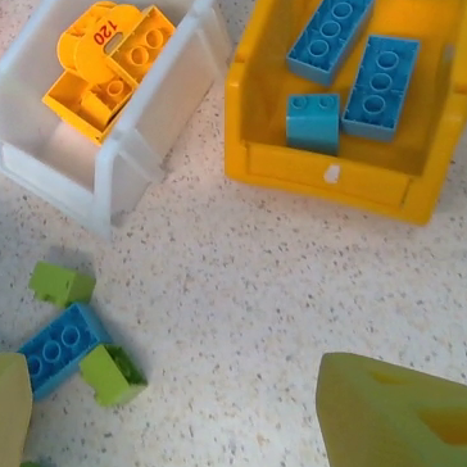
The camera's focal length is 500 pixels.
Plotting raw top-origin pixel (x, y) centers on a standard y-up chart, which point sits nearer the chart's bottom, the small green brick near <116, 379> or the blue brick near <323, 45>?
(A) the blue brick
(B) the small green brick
(A) the blue brick
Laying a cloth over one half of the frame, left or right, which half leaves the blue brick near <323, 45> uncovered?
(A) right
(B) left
(B) left
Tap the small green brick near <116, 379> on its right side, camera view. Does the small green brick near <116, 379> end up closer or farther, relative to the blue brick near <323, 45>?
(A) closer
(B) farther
(B) farther
